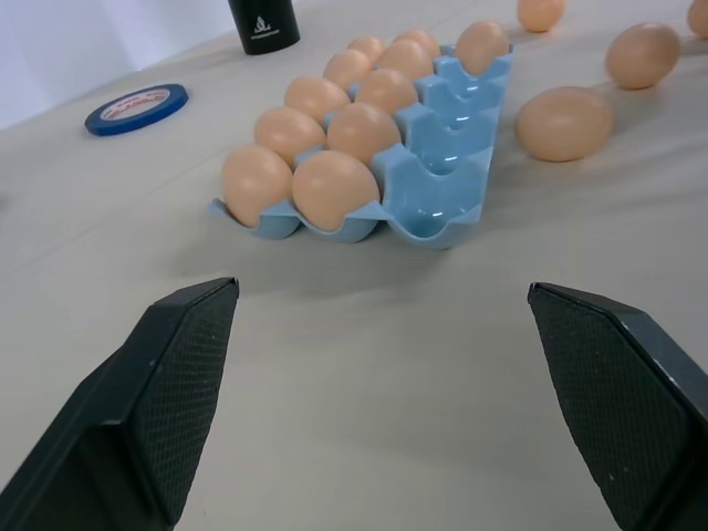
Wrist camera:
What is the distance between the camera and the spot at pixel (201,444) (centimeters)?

8.1 centimeters

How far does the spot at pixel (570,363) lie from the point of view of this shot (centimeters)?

8.5 centimeters

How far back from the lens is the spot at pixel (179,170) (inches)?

13.7 inches

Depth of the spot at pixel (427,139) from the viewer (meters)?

0.251 meters

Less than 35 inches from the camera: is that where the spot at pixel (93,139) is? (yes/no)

yes

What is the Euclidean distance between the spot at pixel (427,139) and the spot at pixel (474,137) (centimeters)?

2.6 centimeters

